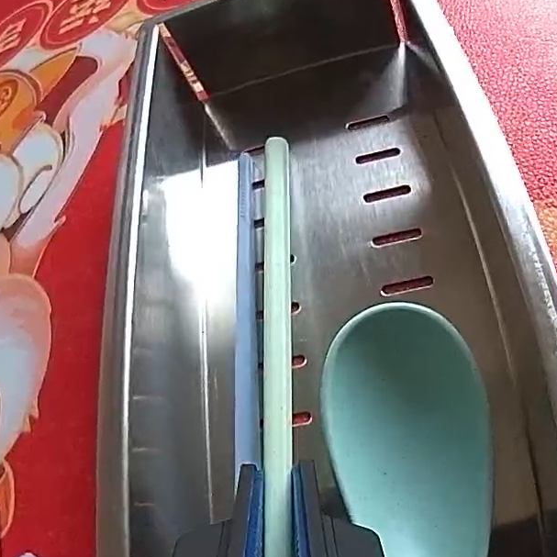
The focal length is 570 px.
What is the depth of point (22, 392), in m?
0.179
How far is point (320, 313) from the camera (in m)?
0.153
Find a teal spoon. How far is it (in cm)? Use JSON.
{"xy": [404, 400], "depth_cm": 11.9}
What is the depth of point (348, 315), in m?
0.150
